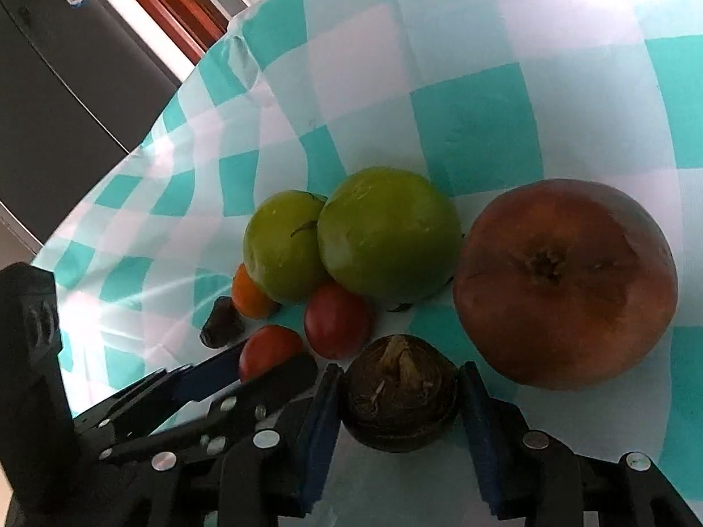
[INFO] the mangosteen at column 400, row 394 width across: 0.037 m
[INFO] lens-to-mangosteen at column 400, row 394 distance: 0.102 m
